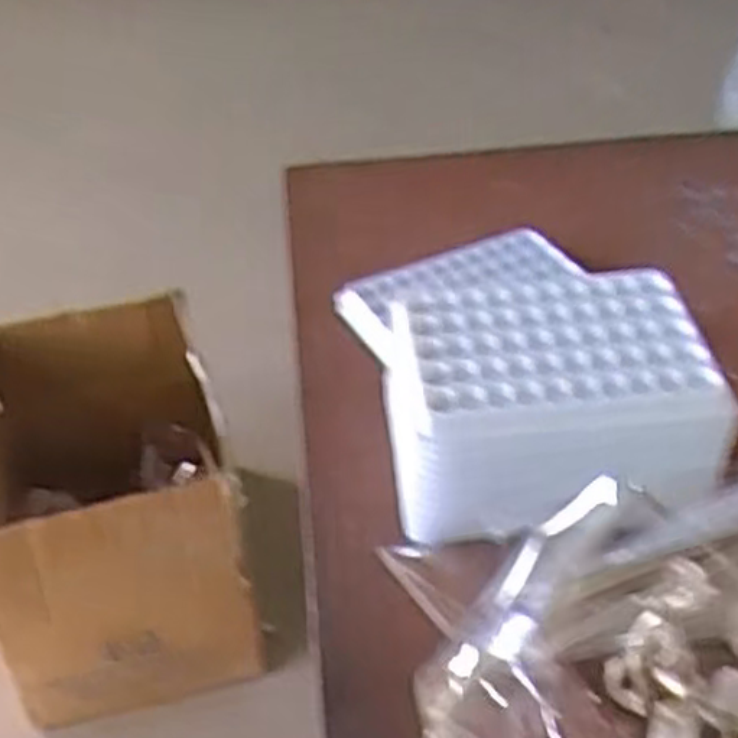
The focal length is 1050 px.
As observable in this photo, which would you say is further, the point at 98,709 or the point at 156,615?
the point at 98,709

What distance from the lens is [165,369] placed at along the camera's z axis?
4.238 ft

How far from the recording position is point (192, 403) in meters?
1.307

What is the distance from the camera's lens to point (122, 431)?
1.308 meters

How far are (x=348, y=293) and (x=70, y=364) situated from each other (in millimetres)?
817

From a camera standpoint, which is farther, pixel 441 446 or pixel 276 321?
pixel 276 321

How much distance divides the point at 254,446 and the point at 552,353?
1.102 m

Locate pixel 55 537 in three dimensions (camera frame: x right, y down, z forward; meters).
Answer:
(-0.303, 0.163, 1.018)

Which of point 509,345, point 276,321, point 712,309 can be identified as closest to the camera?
point 509,345

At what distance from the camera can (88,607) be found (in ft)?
3.451

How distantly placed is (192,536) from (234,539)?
0.052 metres

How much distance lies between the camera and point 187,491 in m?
1.052

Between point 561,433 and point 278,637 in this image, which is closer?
point 561,433

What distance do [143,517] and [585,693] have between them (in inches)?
27.41

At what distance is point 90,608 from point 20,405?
1.206ft

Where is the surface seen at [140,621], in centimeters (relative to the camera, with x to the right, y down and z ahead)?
(-23.1, 25.6, 106.9)

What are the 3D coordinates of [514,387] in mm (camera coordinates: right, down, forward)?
(59, 8, 428)

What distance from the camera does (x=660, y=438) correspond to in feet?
1.379

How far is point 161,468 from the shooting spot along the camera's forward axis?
1126 mm

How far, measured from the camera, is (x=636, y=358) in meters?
0.442

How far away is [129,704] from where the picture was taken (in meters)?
1.188

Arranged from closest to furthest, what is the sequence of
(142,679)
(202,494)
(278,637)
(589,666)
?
(589,666)
(202,494)
(142,679)
(278,637)

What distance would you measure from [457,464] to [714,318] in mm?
204
